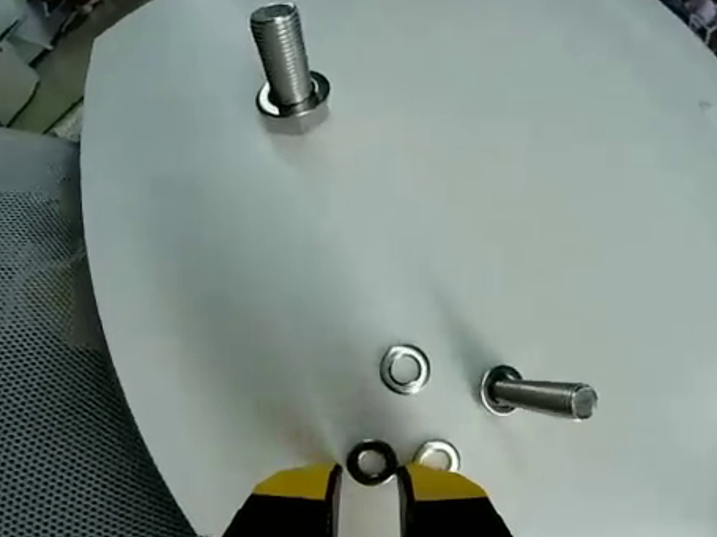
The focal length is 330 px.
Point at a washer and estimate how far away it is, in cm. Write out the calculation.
Location: (401, 351)
Edge pixels: (380, 370), (429, 370)
Size in the image = 429 - 380 = 49 px
Physical size ~ 1.9 cm
Distance from the camera = focal length * physical size / size in the image = 330 * 1.9 / 49 = 12.8 cm
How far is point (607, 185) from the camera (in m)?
0.139
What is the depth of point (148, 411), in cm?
12.8
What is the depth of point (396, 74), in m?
0.151
